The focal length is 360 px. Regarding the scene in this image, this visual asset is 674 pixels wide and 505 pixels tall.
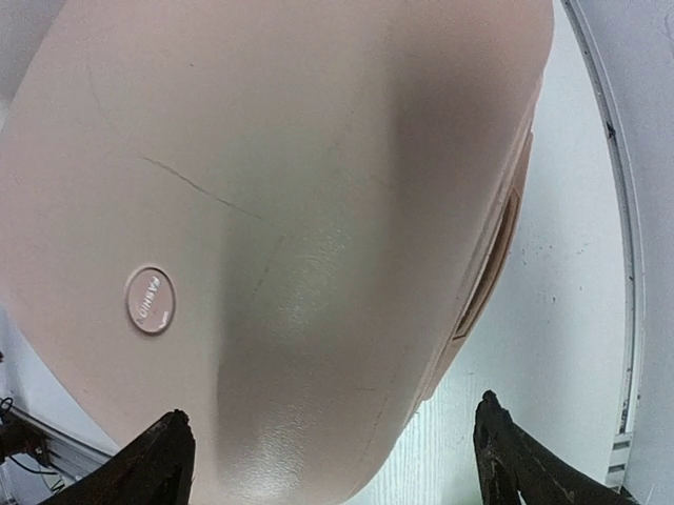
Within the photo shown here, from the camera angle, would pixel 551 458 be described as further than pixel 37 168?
No

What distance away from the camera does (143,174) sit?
5.41 inches

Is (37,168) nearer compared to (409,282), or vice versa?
(409,282)

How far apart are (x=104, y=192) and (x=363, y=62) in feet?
0.415

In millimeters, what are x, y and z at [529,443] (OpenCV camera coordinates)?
(47, 45, 68)

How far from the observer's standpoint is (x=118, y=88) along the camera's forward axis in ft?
0.494

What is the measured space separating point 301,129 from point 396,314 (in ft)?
0.224

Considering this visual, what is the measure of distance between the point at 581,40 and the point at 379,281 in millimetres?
438

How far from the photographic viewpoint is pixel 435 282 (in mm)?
109

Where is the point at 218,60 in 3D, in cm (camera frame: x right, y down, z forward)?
(-4.6, -8.1, 13.2)

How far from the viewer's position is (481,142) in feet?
0.340

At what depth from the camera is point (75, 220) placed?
0.151m

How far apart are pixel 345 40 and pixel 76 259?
0.515ft

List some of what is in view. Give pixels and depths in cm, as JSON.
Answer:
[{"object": "shell", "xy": [295, 158], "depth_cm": 11.8}]

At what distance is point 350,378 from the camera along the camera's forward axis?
0.373ft

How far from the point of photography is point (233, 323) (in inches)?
4.73

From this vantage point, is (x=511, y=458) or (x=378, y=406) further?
(x=378, y=406)

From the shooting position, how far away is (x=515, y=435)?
7.3 cm
